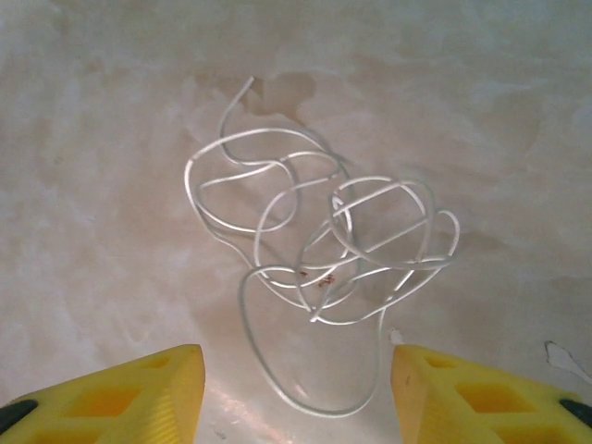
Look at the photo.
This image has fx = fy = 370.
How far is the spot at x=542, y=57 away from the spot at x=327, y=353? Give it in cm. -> approximately 14.6 cm
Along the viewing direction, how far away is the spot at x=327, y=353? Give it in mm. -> approximately 145 mm
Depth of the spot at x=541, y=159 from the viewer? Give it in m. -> approximately 0.135 m
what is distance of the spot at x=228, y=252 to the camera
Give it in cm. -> approximately 17.2 cm
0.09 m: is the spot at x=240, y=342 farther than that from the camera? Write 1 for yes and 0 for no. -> 1
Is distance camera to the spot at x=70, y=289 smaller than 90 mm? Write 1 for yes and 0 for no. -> 0
